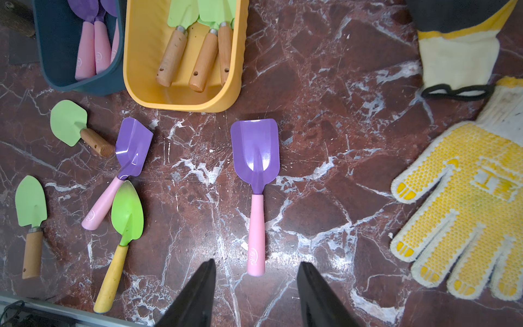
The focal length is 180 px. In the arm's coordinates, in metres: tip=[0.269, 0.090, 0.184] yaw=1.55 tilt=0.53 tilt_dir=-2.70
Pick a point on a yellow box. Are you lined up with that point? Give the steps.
Yellow box: pixel (148, 30)
Spot straight below the gripper: (287, 202)
Offset right in the picture ≈ -0.206 m
Offset up in the picture ≈ 0.239 m
Picture right, in the arm's axes = (cos(yaw), sin(yaw)) = (cos(1.55), sin(1.55)) = (0.021, 1.000)
Picture up, in the arm's axes = (-sin(yaw), cos(yaw)) = (-1.000, 0.021)
Move = offset right × picture right + offset up × picture up = -0.206 × (0.021, 1.000) + 0.239 × (-1.000, 0.021) = (-0.243, -0.201) m
Goal = tip + move = (0.269, 0.090) + (-0.243, -0.201) = (0.026, -0.111) m
Length of the move = √((-0.243)² + (-0.201)²) = 0.315 m
Lined up (within 0.02 m)? 0.315 ≥ 0.02, so no
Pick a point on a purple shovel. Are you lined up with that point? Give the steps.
Purple shovel: pixel (135, 136)
Spot straight below the gripper: (287, 202)
Offset right in the picture ≈ -0.258 m
Offset up in the picture ≈ 0.094 m
Picture right, in the arm's axes = (cos(yaw), sin(yaw)) = (cos(1.55), sin(1.55)) = (0.021, 1.000)
Picture up, in the arm's axes = (-sin(yaw), cos(yaw)) = (-1.000, 0.021)
Move = offset right × picture right + offset up × picture up = -0.258 × (0.021, 1.000) + 0.094 × (-1.000, 0.021) = (-0.099, -0.256) m
Goal = tip + move = (0.269, 0.090) + (-0.099, -0.256) = (0.170, -0.166) m
Length of the move = √((-0.099)² + (-0.256)²) = 0.274 m
Lined up (within 0.02 m)? 0.274 ≥ 0.02, so no
